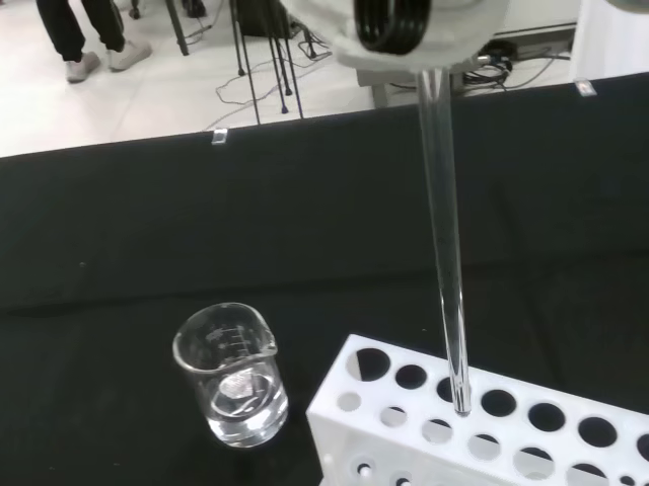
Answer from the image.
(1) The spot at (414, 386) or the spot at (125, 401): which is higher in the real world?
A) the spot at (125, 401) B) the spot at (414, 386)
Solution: B)
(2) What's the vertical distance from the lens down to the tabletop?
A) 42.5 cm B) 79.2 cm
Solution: A)
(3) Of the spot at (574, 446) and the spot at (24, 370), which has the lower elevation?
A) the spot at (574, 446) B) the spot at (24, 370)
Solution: B)
